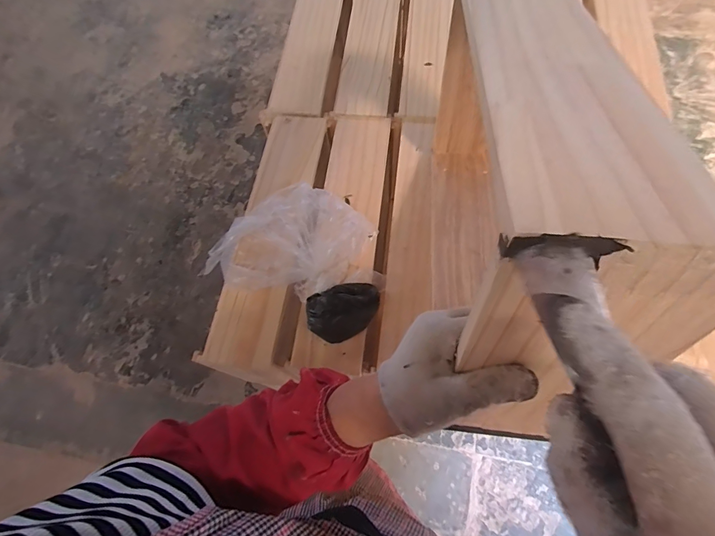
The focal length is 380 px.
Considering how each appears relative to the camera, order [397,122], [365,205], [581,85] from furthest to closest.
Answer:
[397,122]
[365,205]
[581,85]

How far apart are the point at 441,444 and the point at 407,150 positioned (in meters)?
1.06

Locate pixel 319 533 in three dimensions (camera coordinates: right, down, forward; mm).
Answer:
(-30, 208, 298)

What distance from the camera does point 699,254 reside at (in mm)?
153

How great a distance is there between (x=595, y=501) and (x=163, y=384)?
5.463 feet

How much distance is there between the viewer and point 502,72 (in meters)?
0.24

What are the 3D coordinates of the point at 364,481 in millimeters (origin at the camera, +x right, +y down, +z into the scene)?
(13, 368, 656)

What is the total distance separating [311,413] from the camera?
300 millimetres

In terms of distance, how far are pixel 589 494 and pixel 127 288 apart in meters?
1.86

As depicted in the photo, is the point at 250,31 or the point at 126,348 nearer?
the point at 126,348

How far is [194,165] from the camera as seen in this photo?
6.040 feet

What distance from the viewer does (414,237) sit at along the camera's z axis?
57.3 cm

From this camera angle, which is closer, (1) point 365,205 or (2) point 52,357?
(1) point 365,205

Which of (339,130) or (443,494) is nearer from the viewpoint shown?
(339,130)

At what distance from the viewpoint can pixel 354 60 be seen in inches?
28.46

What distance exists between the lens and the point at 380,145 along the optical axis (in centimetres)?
65.0

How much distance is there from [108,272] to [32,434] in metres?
0.71

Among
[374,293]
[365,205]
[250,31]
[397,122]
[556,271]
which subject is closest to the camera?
[556,271]

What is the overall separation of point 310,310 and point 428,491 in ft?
3.61

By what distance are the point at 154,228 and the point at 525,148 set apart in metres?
1.83

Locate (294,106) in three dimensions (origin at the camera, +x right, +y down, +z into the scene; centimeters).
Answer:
(-11.3, -29.0, 68.5)

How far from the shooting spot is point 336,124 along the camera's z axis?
67.6cm

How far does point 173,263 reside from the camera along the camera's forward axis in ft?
5.50
